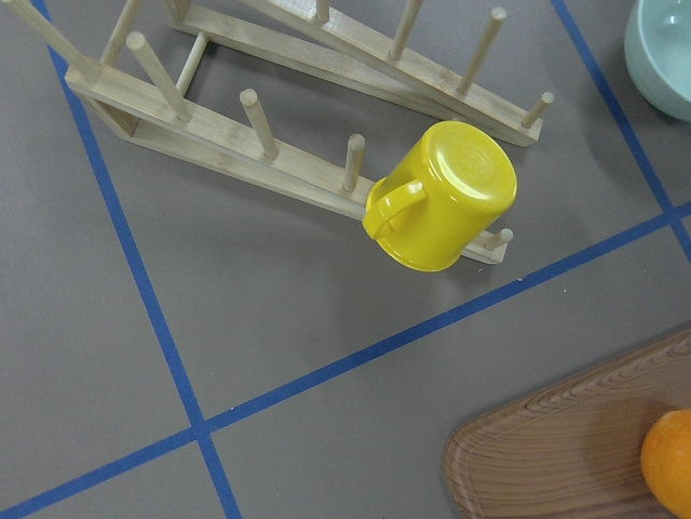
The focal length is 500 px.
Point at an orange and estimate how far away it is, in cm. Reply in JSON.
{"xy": [669, 461], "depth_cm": 31.8}
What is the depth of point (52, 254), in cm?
37.9
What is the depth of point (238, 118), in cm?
40.0
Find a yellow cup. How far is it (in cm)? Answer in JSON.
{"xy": [443, 195], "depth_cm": 27.8}
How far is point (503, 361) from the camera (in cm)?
37.8
